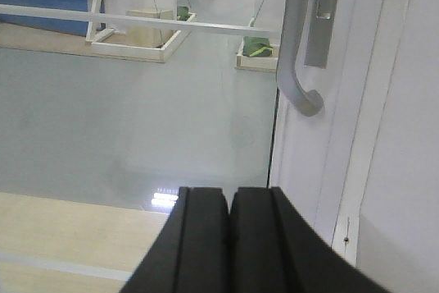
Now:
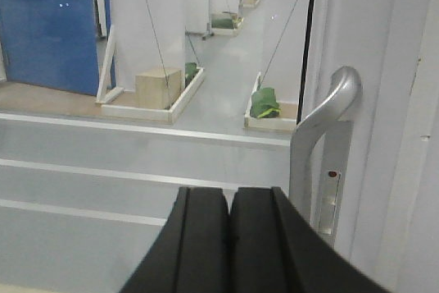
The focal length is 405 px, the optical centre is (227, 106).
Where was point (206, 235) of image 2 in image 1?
on the gripper
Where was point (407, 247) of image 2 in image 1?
[405, 30]
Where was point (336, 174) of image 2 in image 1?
out of view
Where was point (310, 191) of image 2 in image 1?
out of view
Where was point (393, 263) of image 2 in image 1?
[390, 50]
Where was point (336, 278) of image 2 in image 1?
on the gripper
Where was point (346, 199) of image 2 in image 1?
out of view
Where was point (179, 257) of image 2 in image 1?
on the gripper
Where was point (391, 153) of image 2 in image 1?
out of view
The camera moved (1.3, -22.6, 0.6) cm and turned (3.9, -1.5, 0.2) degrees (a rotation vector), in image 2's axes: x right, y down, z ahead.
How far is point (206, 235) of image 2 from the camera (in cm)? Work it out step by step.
In image 1: it moves with the camera, so can't triangulate
Depth by eye: about 9.3 cm
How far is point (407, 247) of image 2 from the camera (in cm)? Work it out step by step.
In image 1: (405, 30)
Lens distortion: small
With the camera's turn undone = (405, 30) rotated by (-3.9, 1.5, -0.2) degrees = (416, 57)
Parallax in y = 57 - 247 = -190 px
Pixels from centre = 57 - 106 = -49 px
Depth = (focal length * move down - pixels from centre * move ahead) / parallax = (405 * (-22.6) - (-49) * 0.6) / (-190) = (-9153 - (-29.4)) / (-190) = -9123.6 / (-190) = 48.0 cm
